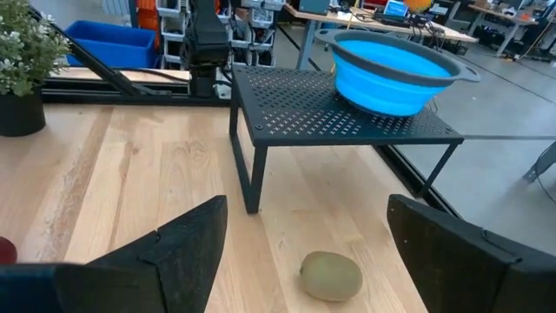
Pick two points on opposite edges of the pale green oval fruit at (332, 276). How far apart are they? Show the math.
Physical span: about 6.9 cm
Opposite edges: (300, 272), (361, 281)
Apparent span = sqrt((361 - 300)^2 + (281 - 272)^2) = 62 px
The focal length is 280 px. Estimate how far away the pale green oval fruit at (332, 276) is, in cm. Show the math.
Depth = focal length * physical span / apparent span = 280 * 6.9 / 62 = 31.2 cm
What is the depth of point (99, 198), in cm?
38.0
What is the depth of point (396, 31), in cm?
240.1
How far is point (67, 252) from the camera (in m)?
0.315
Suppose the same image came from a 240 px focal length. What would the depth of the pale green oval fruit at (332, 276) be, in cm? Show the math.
Depth = focal length * physical span / apparent span = 240 * 6.9 / 62 = 26.7 cm
